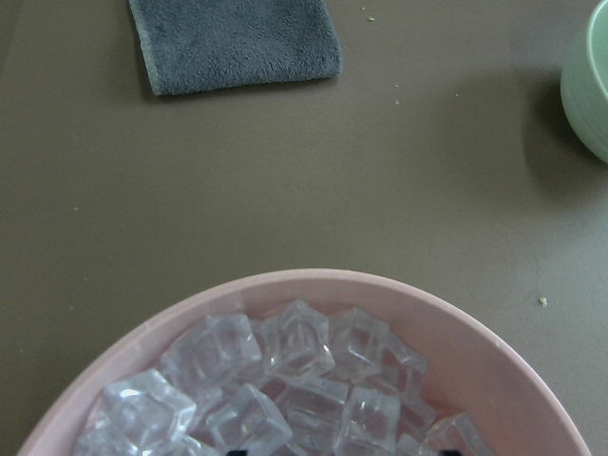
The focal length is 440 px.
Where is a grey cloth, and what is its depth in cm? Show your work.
Pixel: (201, 45)
Edge pixels: (142, 47), (339, 47)
Apparent span = 339 - 142 = 197 px
True span: about 12.1 cm
Depth = focal length * true span / apparent span = 440 * 12.1 / 197 = 27.0 cm
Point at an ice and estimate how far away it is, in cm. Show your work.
Pixel: (368, 432)
Edge pixels: (342, 419), (395, 433)
Apparent span = sqrt((395 - 342)^2 + (433 - 419)^2) = 55 px
True span: about 2.3 cm
Depth = focal length * true span / apparent span = 440 * 2.3 / 55 = 18.4 cm
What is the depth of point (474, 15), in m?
0.333
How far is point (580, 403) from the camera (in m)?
0.259
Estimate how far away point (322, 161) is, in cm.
27.6
